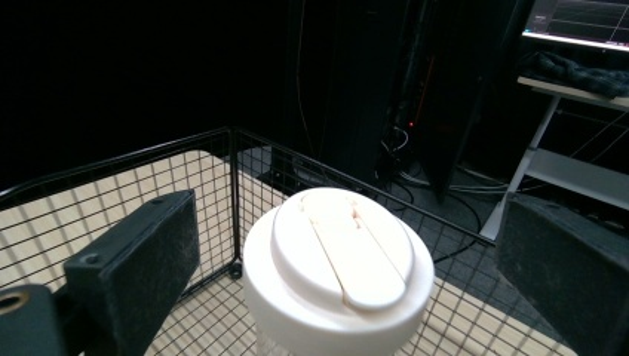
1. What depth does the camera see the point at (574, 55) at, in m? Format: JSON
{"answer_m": 1.357}
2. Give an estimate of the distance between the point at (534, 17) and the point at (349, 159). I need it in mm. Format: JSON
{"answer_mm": 1028}
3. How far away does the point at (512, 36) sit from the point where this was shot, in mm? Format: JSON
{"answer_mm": 1349}
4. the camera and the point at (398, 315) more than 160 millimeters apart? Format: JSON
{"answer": false}
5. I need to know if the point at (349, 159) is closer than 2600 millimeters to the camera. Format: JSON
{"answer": true}
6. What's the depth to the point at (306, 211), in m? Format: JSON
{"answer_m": 0.153}
